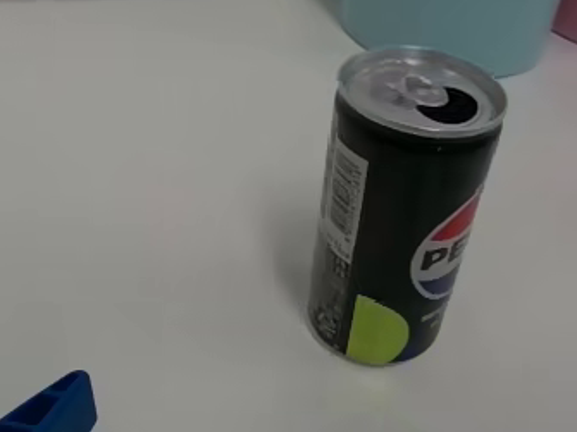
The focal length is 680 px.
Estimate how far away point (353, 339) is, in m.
0.24
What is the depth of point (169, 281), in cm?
27.2
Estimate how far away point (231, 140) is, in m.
0.36
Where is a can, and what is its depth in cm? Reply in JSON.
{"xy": [409, 154], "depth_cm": 19.3}
